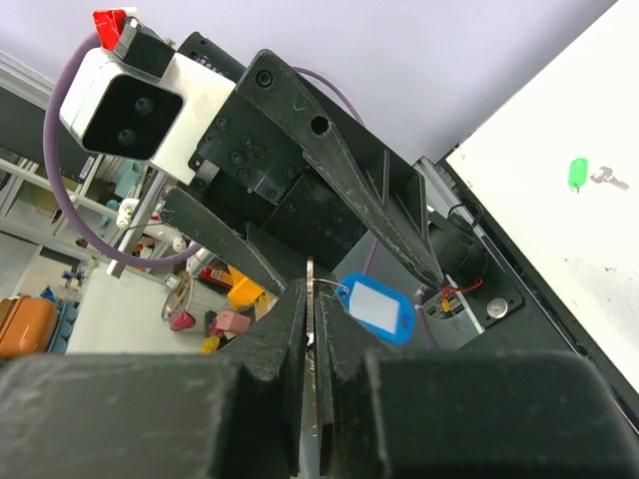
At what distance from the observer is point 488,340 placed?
0.549m

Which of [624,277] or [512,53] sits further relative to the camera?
[512,53]

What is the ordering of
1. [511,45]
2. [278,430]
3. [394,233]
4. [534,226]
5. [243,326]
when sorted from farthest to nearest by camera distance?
[243,326] → [511,45] → [534,226] → [394,233] → [278,430]

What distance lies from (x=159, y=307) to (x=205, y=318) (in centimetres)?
33.4

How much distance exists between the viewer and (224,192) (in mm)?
208

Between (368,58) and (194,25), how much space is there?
28.7cm

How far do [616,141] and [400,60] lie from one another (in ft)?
1.154

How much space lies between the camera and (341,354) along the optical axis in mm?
78

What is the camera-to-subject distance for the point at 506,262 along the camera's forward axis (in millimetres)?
583

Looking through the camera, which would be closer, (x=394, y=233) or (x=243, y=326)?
(x=394, y=233)

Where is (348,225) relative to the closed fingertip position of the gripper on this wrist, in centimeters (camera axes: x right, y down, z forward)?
(2.0, -2.6, 6.8)

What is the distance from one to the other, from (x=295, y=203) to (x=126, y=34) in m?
0.108

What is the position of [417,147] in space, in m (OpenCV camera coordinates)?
(0.207, -0.187, 0.808)

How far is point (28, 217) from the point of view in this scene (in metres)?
2.496

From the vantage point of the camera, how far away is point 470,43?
0.684m

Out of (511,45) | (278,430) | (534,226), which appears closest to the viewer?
(278,430)

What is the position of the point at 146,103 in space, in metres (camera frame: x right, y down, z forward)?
(-0.081, -0.064, 0.185)

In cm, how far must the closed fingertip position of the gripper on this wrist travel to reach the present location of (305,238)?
7.1

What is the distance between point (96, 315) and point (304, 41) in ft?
7.663

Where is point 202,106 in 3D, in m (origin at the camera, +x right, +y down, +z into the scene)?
(-0.059, -0.067, 0.199)

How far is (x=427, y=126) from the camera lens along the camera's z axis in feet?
2.559

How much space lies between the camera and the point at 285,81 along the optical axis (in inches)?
6.54

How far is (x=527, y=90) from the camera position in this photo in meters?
0.690

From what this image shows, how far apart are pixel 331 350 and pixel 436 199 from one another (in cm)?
70.4

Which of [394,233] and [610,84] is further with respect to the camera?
[610,84]

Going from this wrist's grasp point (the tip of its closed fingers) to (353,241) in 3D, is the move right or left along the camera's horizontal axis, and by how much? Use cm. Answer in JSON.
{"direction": "right", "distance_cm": 2.3}

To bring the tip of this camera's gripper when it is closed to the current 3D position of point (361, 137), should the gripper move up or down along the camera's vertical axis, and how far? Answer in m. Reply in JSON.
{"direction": "up", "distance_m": 0.067}
